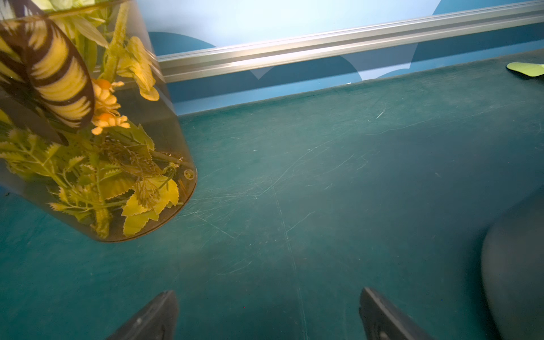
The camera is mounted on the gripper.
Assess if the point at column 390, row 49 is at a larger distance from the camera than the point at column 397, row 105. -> Yes.
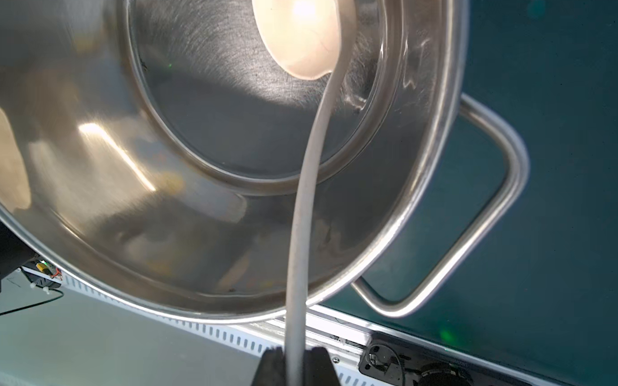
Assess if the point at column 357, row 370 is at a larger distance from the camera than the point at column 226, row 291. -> Yes.
